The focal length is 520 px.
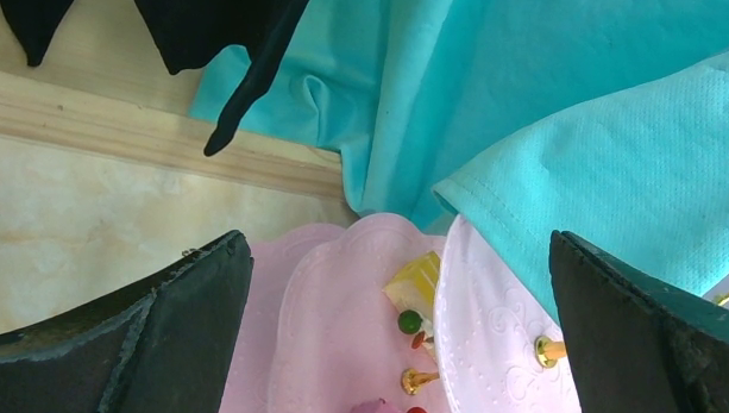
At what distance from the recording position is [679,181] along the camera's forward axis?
0.174 meters

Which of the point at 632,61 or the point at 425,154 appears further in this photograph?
the point at 425,154

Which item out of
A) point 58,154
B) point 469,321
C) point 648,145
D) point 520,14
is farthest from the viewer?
point 58,154

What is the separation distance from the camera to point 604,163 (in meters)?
0.192

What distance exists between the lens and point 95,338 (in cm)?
7.9

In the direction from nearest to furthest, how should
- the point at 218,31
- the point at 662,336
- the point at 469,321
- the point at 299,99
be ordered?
the point at 662,336 < the point at 469,321 < the point at 218,31 < the point at 299,99

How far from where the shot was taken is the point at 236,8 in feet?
1.030

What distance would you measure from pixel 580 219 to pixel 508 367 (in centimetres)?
7.1

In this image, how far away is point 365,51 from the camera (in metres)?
0.454

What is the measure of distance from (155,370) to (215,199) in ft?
1.061

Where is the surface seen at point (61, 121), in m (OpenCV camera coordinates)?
(-0.191, -0.054, 0.333)

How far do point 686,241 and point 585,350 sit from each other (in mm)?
76

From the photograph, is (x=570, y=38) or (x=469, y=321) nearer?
(x=469, y=321)

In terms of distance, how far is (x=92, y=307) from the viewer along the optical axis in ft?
0.315

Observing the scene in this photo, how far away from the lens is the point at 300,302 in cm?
27.5

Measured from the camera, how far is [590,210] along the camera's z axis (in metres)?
0.194

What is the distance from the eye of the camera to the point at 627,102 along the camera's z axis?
7.42 inches

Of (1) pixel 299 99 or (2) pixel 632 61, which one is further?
(1) pixel 299 99

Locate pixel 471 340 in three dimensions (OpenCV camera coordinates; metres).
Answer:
(0.044, 0.055, 0.213)

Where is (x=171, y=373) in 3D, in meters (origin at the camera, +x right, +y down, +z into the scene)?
(-0.036, 0.032, 0.102)

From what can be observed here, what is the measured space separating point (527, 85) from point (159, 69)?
29.1 centimetres

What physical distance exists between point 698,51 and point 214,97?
1.145 feet
